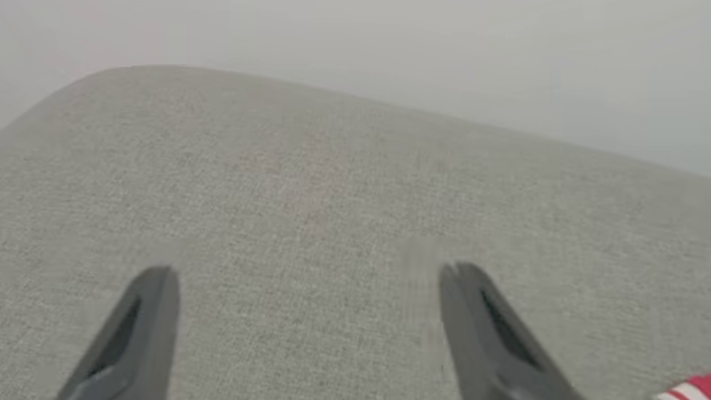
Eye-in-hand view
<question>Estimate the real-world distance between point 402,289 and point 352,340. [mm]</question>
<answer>39 mm</answer>
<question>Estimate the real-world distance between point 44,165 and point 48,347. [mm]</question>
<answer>139 mm</answer>
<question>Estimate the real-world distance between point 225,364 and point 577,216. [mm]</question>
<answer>210 mm</answer>
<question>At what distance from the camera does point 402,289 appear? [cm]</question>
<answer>29.0 cm</answer>
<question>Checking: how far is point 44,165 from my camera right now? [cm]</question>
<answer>34.8 cm</answer>
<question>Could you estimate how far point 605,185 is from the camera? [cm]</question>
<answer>39.9 cm</answer>
